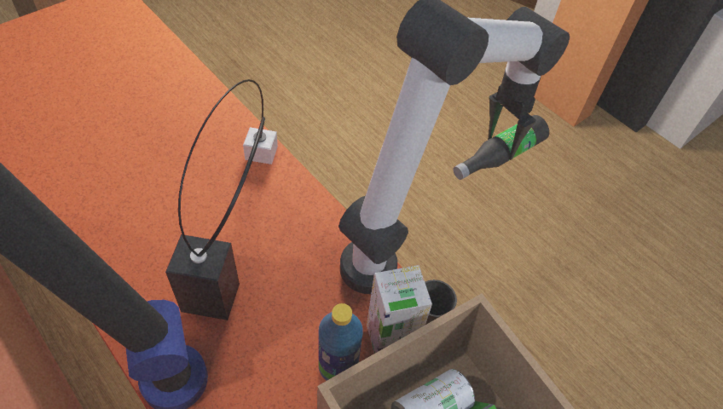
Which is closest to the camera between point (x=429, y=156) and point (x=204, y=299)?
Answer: point (x=204, y=299)
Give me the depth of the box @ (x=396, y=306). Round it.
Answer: approximately 3 ft
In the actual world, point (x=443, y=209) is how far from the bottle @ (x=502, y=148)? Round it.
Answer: approximately 3 ft
